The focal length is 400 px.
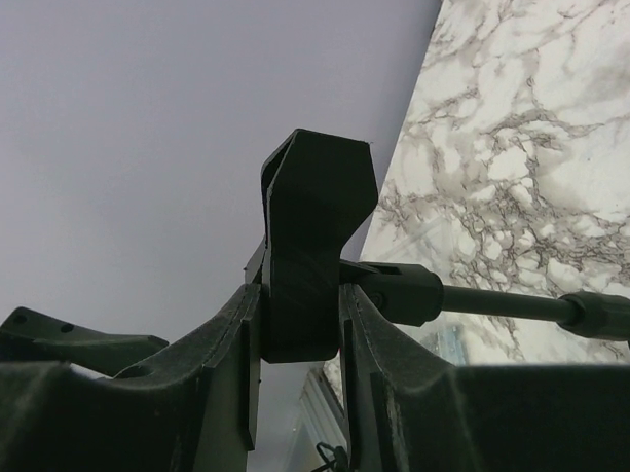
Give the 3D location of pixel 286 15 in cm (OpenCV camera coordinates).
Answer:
(-4.5, -34.4, 63.0)

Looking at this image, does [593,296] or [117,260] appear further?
[117,260]

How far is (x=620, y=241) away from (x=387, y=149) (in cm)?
46.0

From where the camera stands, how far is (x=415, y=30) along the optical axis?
2.278ft

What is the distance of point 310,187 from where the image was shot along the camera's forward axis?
0.122 m

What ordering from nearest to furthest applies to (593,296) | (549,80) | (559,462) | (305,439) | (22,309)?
(559,462), (593,296), (22,309), (549,80), (305,439)

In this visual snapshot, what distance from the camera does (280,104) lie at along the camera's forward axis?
66.4 centimetres

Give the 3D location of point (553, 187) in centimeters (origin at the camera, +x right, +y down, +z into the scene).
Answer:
(23.6, -4.8, 39.3)

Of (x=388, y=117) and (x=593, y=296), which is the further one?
(x=388, y=117)

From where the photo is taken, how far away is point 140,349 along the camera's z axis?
0.249m

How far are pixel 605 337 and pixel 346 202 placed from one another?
17.3 centimetres

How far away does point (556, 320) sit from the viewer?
0.647ft

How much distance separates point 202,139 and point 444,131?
371 mm

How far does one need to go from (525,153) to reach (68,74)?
2.001 feet

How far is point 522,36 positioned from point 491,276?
0.286m

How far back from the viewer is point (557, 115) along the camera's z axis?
40.4 cm

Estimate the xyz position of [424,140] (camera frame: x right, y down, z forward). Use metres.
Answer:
(0.169, -0.147, 0.617)

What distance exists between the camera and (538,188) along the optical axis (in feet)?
1.344

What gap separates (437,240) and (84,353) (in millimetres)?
429

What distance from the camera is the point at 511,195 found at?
0.440m

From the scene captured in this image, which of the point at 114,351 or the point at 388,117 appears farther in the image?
the point at 388,117

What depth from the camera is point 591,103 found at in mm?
373

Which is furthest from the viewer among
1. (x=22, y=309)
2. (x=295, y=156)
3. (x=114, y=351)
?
(x=22, y=309)
